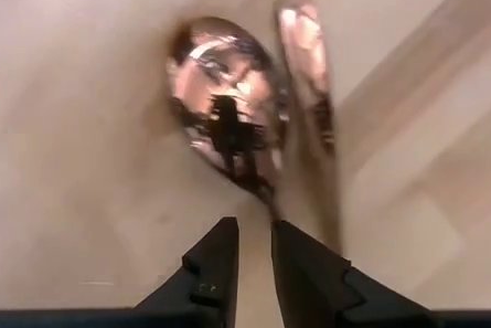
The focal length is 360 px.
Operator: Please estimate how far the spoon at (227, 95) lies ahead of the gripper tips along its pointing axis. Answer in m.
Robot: About 0.019 m
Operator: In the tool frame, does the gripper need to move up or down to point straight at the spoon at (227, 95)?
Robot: Up
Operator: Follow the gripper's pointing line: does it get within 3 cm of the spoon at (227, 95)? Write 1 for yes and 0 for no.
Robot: 0
